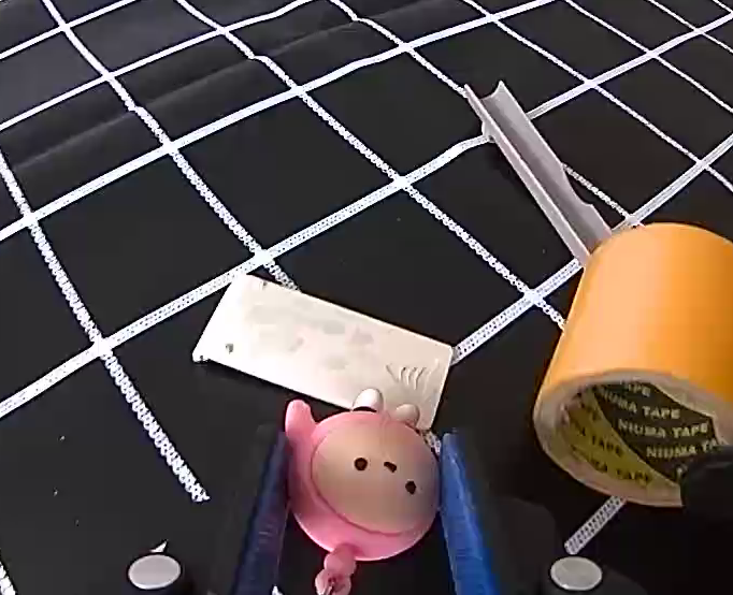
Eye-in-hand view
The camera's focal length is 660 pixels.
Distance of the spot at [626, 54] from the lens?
Around 24.6 cm.
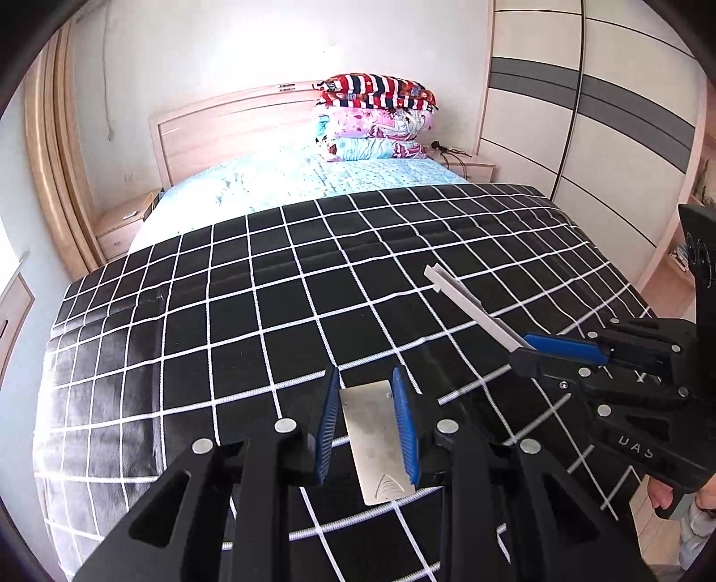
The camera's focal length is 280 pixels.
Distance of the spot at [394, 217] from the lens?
Around 33.7 cm.
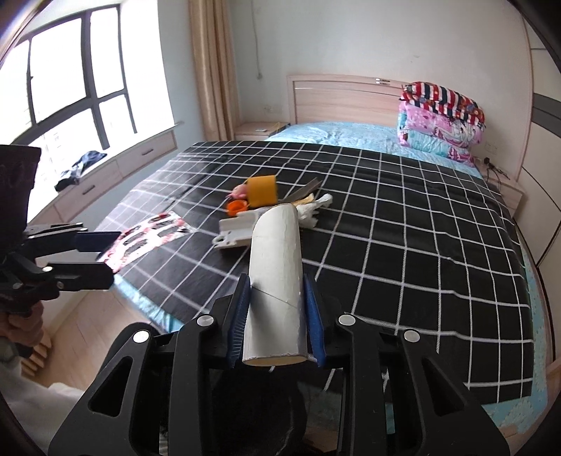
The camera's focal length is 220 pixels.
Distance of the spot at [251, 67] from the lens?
Around 174.8 cm.
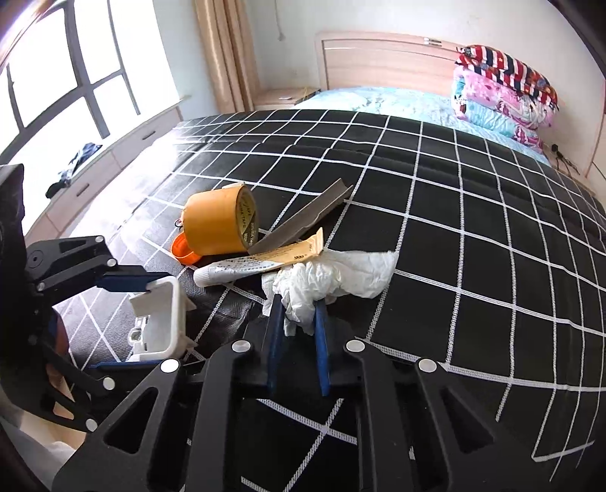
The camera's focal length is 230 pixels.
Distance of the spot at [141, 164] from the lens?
Around 34.7 cm.
